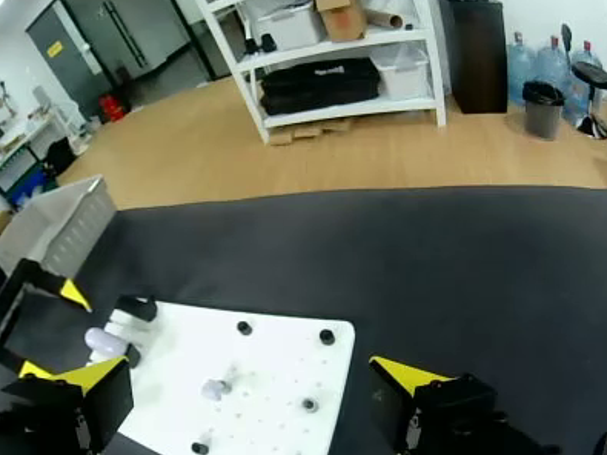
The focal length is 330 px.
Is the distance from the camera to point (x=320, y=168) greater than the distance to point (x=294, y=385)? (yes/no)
yes
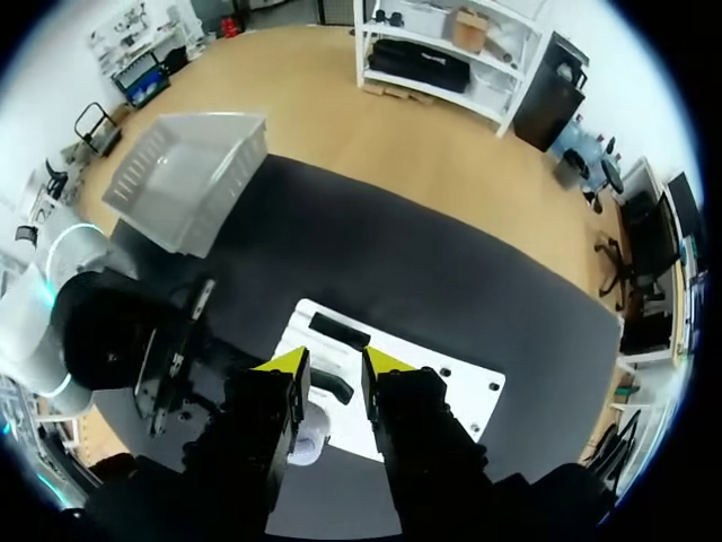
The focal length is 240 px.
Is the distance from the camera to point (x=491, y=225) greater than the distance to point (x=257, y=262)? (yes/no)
yes
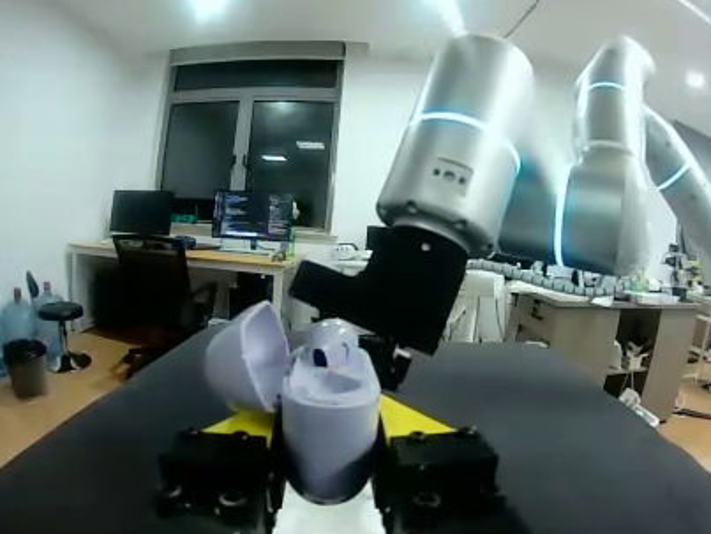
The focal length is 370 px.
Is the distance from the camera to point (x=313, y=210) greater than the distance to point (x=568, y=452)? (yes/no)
yes
